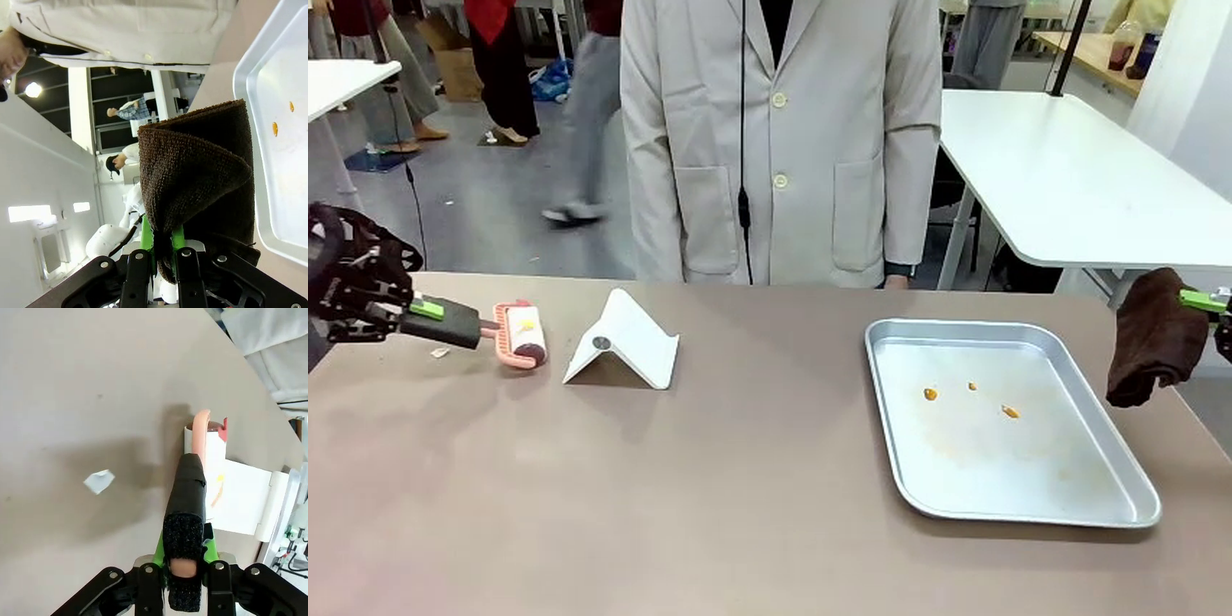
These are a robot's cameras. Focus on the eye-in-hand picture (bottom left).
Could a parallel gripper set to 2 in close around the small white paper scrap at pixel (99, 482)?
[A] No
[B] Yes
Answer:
B
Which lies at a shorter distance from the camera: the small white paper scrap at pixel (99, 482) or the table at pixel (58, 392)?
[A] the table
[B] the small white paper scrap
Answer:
A
